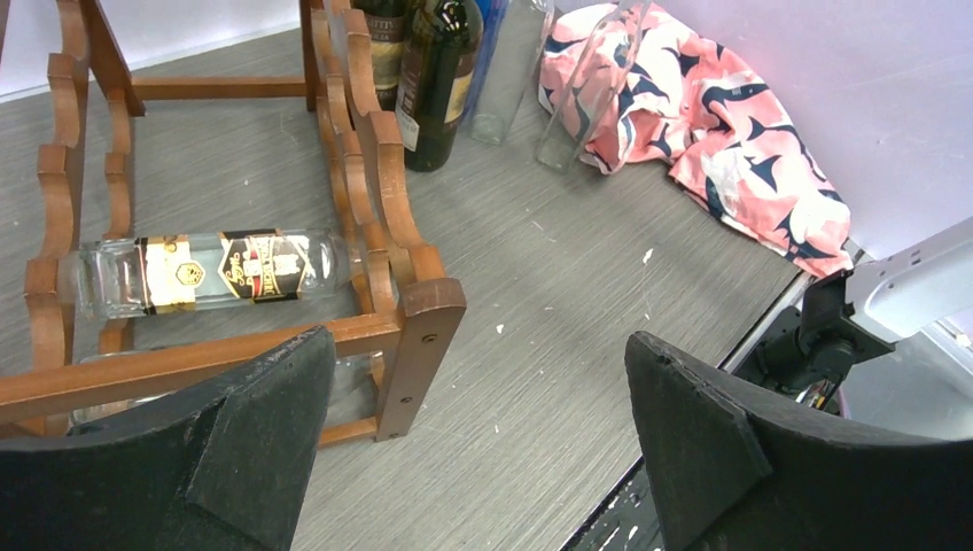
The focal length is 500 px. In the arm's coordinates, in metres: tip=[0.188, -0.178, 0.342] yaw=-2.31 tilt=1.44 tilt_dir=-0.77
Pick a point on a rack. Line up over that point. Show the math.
Rack: pixel (403, 327)
Going straight down, the gripper lands at: (391, 502)
Gap right in the image ≈ -0.019 m, after correcting for the viewing angle (in raw pixels, the point is right of the landing spot)
Gap up in the image ≈ 0.041 m
Image right, in the arm's axes = (cos(yaw), sin(yaw)) = (cos(-2.31), sin(-2.31)) = (-0.674, -0.739)
Image up, in the arm's axes = (-sin(yaw), cos(yaw)) = (0.739, -0.674)
Move = gap right × image right + gap up × image up = -0.019 × (-0.674, -0.739) + 0.041 × (0.739, -0.674) = (0.043, -0.014) m
New position = tip + move = (0.188, -0.178) + (0.043, -0.014) = (0.231, -0.192) m
Length of the move = √(0.043² + (-0.014)²) = 0.045 m
Lined up already (within 0.02 m)? 0.045 ≥ 0.02, so no
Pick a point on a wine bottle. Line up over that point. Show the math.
Wine bottle: pixel (444, 33)
Going straight down, the gripper lands at: (391, 502)
Gap right in the image ≈ -0.005 m, after correcting for the viewing angle (in raw pixels, the point is right of the landing spot)
Gap up in the image ≈ 0.378 m
Image right, in the arm's axes = (cos(yaw), sin(yaw)) = (cos(-2.31), sin(-2.31)) = (-0.674, -0.739)
Image up, in the arm's axes = (-sin(yaw), cos(yaw)) = (0.739, -0.674)
Move = gap right × image right + gap up × image up = -0.005 × (-0.674, -0.739) + 0.378 × (0.739, -0.674) = (0.283, -0.251) m
New position = tip + move = (0.188, -0.178) + (0.283, -0.251) = (0.471, -0.429) m
Length of the move = √(0.283² + (-0.251)²) = 0.378 m
Lined up already (within 0.02 m)? 0.378 ≥ 0.02, so no
